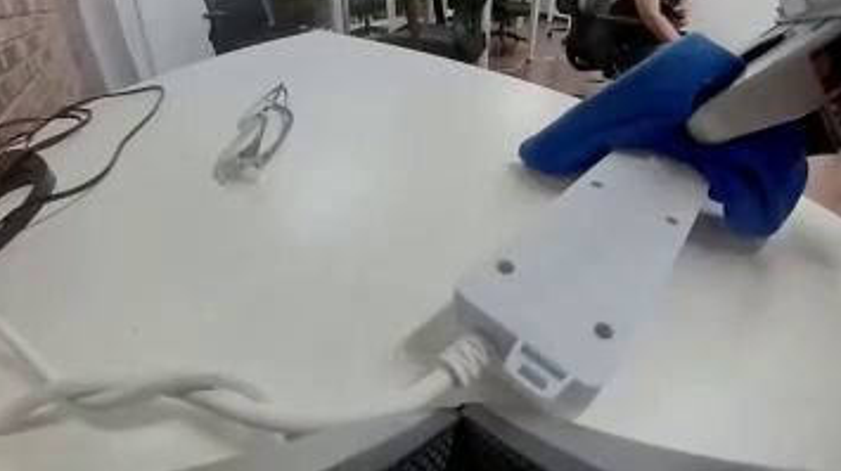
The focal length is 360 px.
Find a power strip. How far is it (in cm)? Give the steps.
Pixel: (598, 261)
Endpoints: (529, 227), (652, 315)
Span in pixels = √((652 - 529)² + (315 - 227)²) = 151 px
Physical span ≈ 5.8 cm
Depth = focal length · physical span / span in pixels = 360 · 5.8 / 151 = 13.8 cm
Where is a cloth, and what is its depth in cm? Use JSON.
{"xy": [657, 117], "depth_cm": 17.0}
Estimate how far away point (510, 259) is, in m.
0.131
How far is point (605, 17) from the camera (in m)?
1.537
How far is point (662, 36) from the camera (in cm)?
133.3
